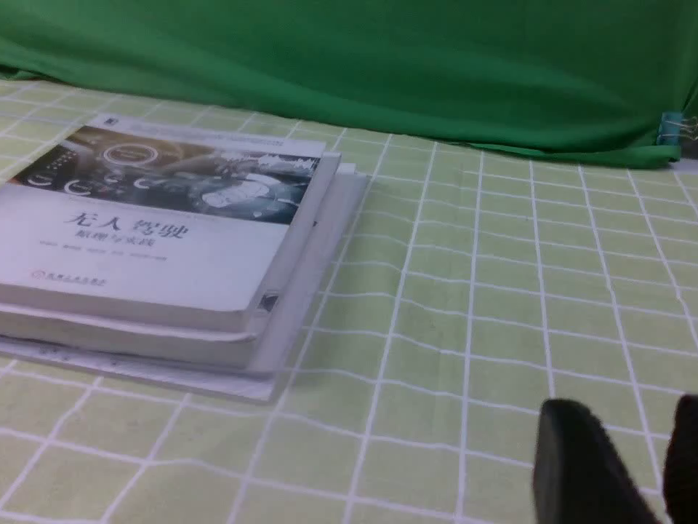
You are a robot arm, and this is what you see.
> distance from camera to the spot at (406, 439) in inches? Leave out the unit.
12.5
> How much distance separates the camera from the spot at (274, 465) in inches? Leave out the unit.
11.9
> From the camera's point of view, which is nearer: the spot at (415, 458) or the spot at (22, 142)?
spot at (415, 458)
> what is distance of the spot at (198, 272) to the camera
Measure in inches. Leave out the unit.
14.5
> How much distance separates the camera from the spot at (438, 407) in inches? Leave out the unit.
13.2
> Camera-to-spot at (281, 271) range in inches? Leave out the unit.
15.1
